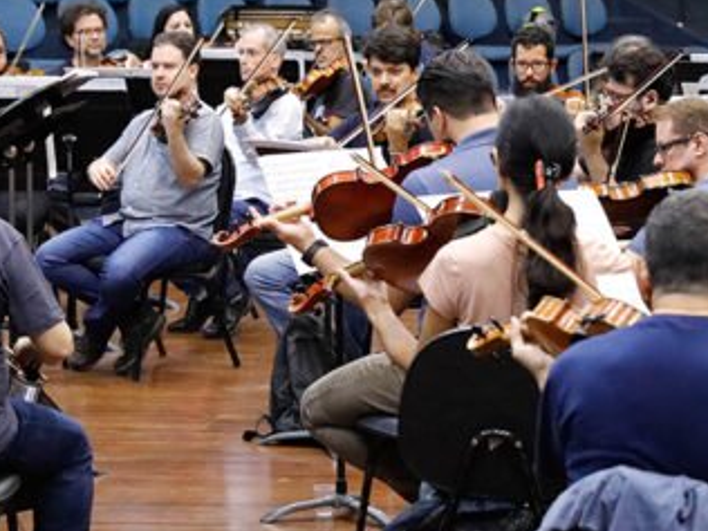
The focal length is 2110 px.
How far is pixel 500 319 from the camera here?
454 centimetres

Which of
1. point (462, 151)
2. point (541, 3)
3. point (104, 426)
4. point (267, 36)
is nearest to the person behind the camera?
point (462, 151)

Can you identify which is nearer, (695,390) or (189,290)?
(695,390)

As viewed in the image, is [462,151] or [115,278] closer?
[462,151]

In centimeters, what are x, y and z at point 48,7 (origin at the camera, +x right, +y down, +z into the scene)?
(-171, -144, 1188)

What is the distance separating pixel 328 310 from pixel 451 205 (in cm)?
159

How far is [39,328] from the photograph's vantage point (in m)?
4.61

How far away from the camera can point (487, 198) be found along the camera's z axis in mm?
5068

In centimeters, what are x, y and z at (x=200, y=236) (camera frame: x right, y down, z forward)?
(-59, -11, 813)

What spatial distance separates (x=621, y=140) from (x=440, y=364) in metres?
3.26

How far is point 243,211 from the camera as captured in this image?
8.33 meters

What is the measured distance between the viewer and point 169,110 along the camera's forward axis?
7902mm

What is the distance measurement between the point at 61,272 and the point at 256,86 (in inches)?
44.4

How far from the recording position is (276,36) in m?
9.08

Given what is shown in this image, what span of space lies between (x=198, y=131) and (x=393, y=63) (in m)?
1.13

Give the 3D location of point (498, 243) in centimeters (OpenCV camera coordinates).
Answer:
(31, -5, 454)

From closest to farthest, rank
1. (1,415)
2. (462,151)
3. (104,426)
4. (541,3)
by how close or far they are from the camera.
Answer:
(1,415) < (462,151) < (104,426) < (541,3)

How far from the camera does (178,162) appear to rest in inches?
313

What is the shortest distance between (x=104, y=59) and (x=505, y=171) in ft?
18.8

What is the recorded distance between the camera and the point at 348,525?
615 cm

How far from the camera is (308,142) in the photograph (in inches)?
311

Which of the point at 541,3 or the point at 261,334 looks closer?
the point at 261,334

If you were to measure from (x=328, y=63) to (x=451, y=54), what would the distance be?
285cm
